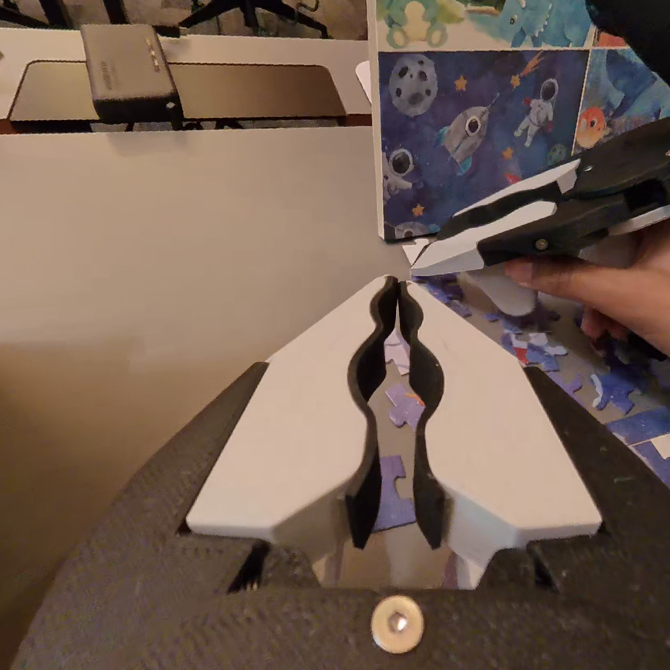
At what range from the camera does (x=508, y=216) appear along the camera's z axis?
213 millimetres

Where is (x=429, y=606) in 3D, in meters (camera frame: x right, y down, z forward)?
(0.012, 0.032, 0.051)

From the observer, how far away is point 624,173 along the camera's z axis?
16.6 centimetres

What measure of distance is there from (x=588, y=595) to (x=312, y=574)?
0.036 meters

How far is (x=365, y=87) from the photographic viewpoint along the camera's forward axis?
42.2 cm

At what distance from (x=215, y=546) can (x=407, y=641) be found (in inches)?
1.17

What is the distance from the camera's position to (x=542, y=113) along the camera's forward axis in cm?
27.4

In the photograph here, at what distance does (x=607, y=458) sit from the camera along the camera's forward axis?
0.069m

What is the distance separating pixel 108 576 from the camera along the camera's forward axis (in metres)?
0.064

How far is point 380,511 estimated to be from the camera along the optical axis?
7.69 inches

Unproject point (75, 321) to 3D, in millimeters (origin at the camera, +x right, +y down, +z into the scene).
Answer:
(-134, -7, 257)

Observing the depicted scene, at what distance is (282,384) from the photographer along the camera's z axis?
94mm

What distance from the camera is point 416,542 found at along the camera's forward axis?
18.8 cm

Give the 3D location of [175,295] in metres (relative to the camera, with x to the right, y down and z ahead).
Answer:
(-0.088, -0.023, 0.268)

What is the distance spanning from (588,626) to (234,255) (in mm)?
271

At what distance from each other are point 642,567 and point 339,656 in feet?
0.137
